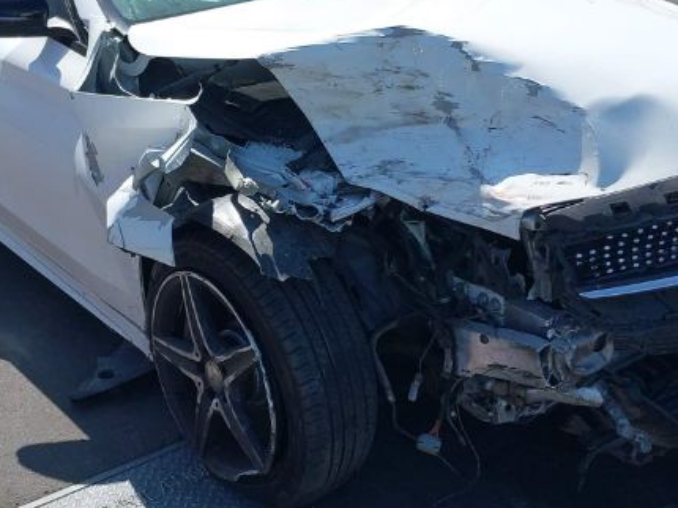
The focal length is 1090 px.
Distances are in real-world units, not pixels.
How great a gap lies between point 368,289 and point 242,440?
581 millimetres

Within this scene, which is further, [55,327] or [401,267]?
[55,327]

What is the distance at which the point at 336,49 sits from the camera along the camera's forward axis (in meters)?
2.81

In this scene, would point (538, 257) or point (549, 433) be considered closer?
point (538, 257)

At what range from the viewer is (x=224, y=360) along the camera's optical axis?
9.96 feet

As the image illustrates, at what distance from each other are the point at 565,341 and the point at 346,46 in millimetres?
931

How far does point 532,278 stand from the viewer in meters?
2.69

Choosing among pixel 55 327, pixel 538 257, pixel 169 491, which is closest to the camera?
pixel 538 257

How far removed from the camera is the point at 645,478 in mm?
3315

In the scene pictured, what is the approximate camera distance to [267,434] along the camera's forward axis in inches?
123

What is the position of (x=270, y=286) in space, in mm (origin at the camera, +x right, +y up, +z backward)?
(-179, -83, -2827)

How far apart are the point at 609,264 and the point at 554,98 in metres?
0.45

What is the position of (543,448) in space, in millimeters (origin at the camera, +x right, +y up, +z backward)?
(629, -598, -3453)

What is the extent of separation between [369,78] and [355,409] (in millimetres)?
863

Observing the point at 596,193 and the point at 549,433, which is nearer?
the point at 596,193

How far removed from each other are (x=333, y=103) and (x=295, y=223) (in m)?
0.32

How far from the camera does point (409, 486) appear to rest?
3312mm

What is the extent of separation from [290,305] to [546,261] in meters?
0.66

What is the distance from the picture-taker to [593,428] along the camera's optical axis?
9.52ft

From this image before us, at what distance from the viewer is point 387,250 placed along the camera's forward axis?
9.56 ft

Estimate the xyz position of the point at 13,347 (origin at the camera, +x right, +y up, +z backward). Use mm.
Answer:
(-1239, -357, -4118)

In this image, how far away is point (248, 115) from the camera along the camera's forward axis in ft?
10.2

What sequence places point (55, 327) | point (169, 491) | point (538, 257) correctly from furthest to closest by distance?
point (55, 327)
point (169, 491)
point (538, 257)
